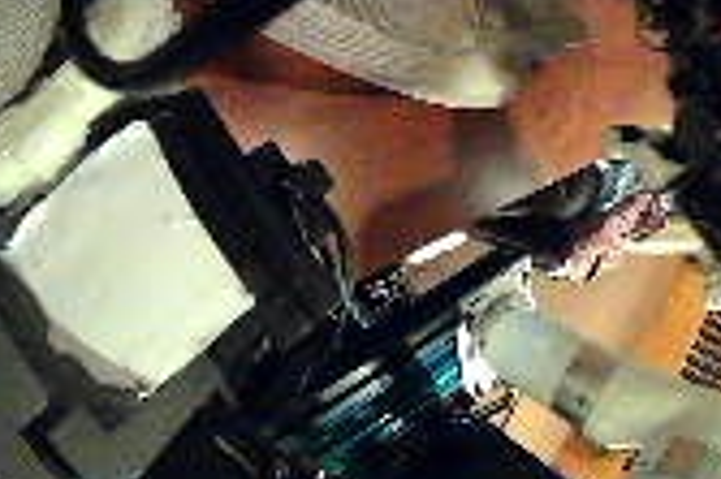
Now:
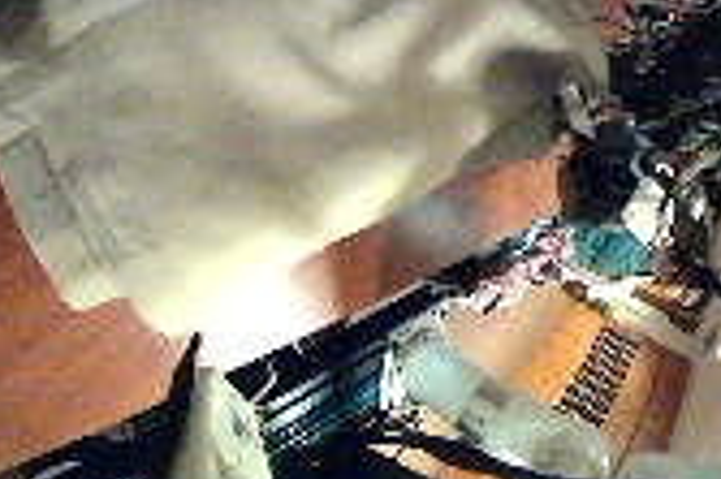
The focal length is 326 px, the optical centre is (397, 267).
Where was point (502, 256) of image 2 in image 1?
[592, 212]
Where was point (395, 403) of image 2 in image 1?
[482, 386]
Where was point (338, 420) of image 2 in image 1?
[412, 410]
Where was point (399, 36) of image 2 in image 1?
out of view
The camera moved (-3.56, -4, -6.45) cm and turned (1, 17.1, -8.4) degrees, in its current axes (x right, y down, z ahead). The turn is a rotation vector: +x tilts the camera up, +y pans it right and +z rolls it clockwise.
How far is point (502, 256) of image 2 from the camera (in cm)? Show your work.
Same point in image 1: (592, 212)
Lens distortion: too large to triangulate
Depth by eye ≈ 86.2 cm
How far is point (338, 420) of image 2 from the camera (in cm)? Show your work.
Same point in image 1: (412, 410)
Lens distortion: too large to triangulate
Depth by eye ≈ 43.0 cm
